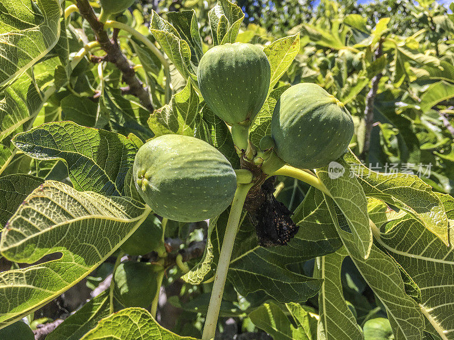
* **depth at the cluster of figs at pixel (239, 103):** 265 millimeters.
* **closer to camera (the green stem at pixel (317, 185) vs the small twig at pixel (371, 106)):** The green stem.
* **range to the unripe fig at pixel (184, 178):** 240 millimeters.
